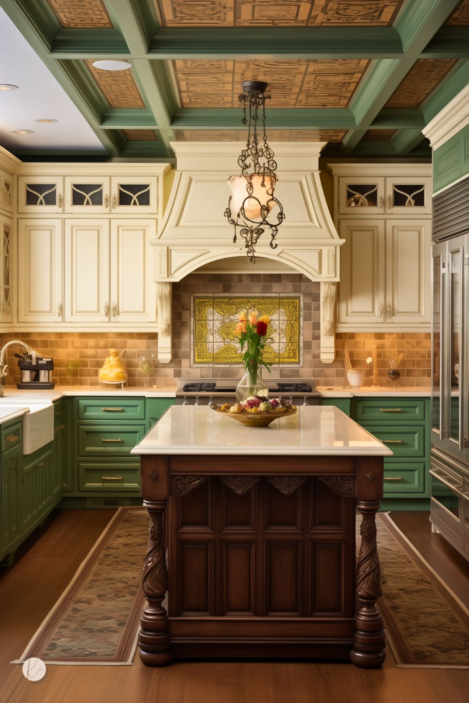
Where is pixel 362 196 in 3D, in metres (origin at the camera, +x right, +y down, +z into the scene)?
(1.10, -1.33, 5.71)

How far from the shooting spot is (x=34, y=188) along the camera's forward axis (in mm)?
5625

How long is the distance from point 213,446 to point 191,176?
10.4 ft

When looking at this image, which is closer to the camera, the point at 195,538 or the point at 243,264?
the point at 195,538

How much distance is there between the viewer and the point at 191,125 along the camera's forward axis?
497 cm

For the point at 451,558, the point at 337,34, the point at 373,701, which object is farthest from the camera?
the point at 451,558

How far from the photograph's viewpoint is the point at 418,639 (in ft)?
10.4

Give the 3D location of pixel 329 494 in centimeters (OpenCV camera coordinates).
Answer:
(43, 65, 301)

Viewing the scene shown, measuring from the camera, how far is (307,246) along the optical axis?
17.7 feet

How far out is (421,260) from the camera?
5.69 metres

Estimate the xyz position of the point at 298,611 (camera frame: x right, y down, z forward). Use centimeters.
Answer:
(29, 118, 300)

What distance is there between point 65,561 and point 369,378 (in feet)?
10.2

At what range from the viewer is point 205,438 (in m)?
3.08

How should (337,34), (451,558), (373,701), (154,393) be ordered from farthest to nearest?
(154,393) > (451,558) > (337,34) > (373,701)

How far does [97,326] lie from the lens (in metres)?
5.68

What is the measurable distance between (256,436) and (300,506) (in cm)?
38

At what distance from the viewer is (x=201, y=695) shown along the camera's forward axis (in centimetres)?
268

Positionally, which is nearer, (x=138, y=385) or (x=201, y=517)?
(x=201, y=517)

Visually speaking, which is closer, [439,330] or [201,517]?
[201,517]

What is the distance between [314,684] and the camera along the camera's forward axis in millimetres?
2768

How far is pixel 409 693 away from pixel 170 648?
104 cm

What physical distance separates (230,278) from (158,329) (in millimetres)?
826

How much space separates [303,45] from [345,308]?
8.31 ft
